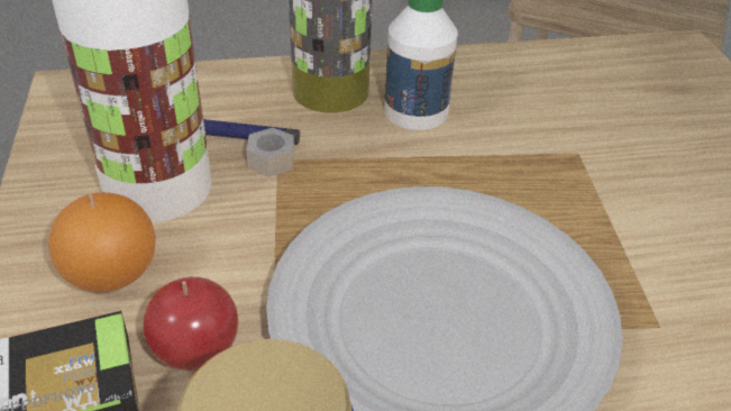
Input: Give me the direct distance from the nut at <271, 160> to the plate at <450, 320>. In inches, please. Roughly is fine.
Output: 8 inches
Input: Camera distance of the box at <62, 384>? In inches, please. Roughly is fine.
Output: 18 inches
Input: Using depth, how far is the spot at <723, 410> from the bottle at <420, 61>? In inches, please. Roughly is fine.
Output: 14 inches
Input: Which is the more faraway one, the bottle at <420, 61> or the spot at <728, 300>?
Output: The bottle at <420, 61>
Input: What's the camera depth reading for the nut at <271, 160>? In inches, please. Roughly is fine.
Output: 25 inches
